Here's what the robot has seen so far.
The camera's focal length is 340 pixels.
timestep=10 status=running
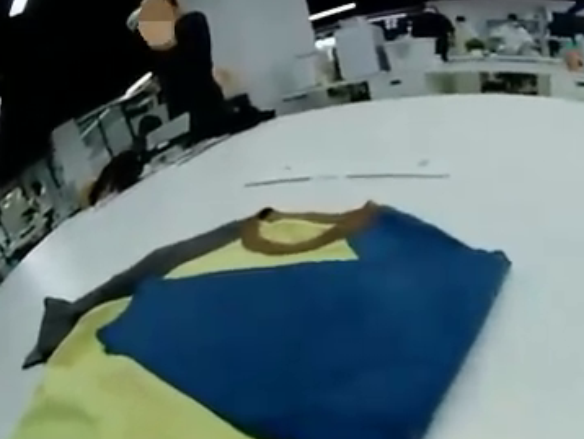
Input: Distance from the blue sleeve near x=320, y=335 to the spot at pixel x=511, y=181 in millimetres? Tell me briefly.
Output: The distance is about 224 millimetres.
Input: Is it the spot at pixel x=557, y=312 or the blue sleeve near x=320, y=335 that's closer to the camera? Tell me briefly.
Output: The spot at pixel x=557, y=312, I think.
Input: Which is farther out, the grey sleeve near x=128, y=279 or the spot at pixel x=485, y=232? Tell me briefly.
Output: It would be the grey sleeve near x=128, y=279.
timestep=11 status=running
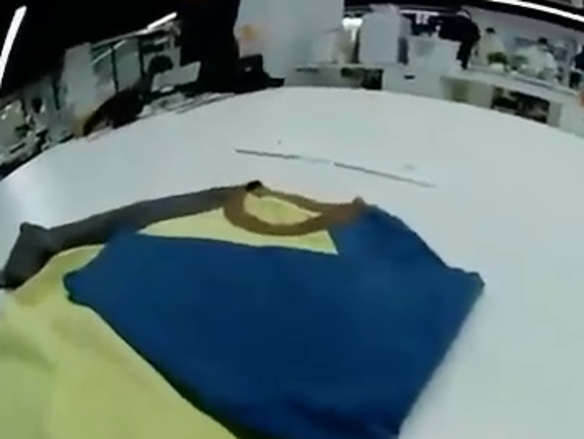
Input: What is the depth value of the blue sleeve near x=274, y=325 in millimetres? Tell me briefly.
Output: Somewhere near 170 millimetres.
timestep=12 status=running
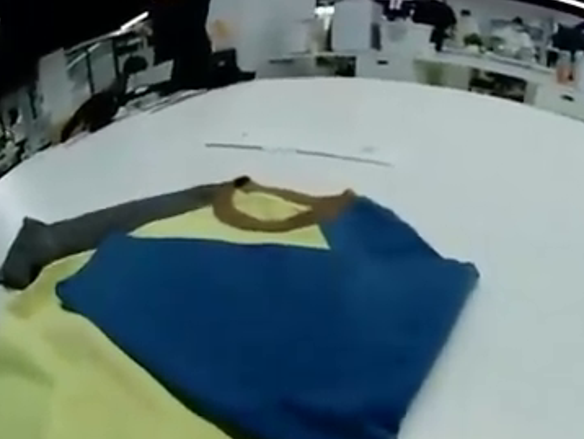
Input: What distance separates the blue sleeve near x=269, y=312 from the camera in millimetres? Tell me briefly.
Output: Close to 181 millimetres.
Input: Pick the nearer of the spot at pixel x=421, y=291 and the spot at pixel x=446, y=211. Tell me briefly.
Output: The spot at pixel x=421, y=291, I think.
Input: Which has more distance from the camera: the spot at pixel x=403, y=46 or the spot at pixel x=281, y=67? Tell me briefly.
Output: The more distant is the spot at pixel x=281, y=67.
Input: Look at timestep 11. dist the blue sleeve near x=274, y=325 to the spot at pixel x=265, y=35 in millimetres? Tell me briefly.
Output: Close to 2909 millimetres.
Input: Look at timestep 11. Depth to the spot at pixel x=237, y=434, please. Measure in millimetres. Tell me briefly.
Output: Approximately 124 millimetres.
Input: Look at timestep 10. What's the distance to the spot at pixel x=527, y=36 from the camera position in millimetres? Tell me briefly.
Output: Somewhere near 3599 millimetres.
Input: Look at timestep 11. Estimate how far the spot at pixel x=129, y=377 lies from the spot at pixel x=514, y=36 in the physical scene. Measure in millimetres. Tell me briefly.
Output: It comes to 5666 millimetres.
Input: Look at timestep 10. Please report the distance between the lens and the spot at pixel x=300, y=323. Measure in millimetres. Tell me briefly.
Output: The depth is 183 millimetres.
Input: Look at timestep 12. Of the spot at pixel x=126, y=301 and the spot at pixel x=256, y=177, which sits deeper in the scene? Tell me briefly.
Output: The spot at pixel x=256, y=177 is the farther one.
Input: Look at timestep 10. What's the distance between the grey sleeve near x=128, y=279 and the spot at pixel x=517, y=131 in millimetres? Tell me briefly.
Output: Roughly 530 millimetres.
